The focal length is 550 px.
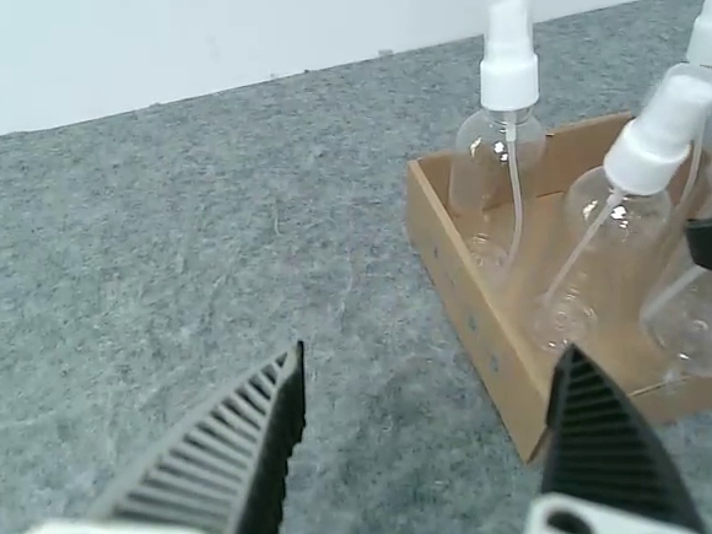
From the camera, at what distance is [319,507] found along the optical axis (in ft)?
0.791

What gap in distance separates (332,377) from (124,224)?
180 mm

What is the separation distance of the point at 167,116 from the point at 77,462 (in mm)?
268

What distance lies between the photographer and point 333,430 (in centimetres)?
26.2

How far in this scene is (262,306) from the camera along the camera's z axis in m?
0.313

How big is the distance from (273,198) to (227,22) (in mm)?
163

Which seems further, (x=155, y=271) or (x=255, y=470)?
(x=155, y=271)

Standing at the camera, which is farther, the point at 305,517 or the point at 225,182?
the point at 225,182

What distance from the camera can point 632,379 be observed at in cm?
26.0

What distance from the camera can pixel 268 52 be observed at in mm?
459

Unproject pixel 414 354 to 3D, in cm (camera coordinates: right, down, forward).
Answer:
(3.0, 4.5, 28.5)

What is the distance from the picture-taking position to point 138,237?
0.353 metres

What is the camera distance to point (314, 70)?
0.457m

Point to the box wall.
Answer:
[464, 292]

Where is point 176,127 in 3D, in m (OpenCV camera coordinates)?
(-0.136, -0.106, 0.423)

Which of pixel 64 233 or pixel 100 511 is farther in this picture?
pixel 64 233

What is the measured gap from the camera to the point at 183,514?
0.081 metres
